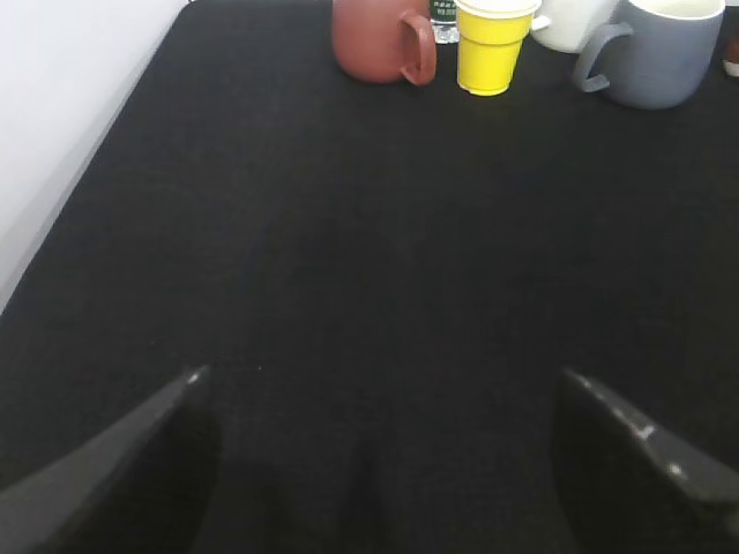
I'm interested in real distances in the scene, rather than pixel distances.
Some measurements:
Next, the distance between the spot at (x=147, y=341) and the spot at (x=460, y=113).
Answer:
30.7 centimetres
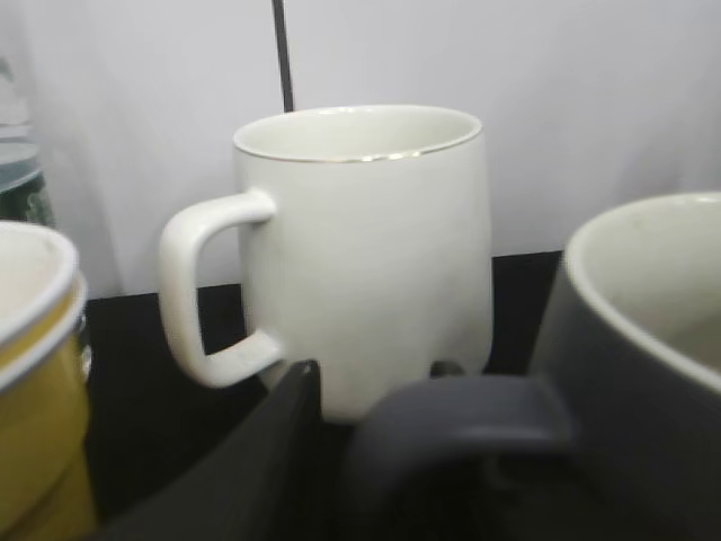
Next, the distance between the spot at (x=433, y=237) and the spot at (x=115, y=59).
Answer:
16.2 centimetres
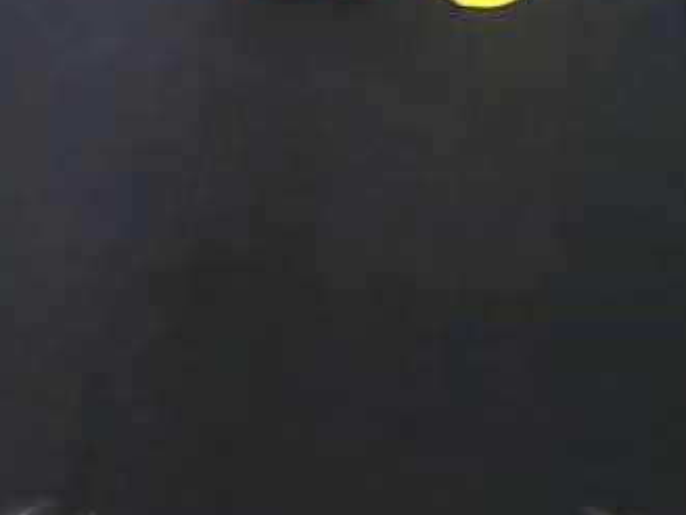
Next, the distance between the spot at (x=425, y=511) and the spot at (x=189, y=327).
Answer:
10.8 centimetres
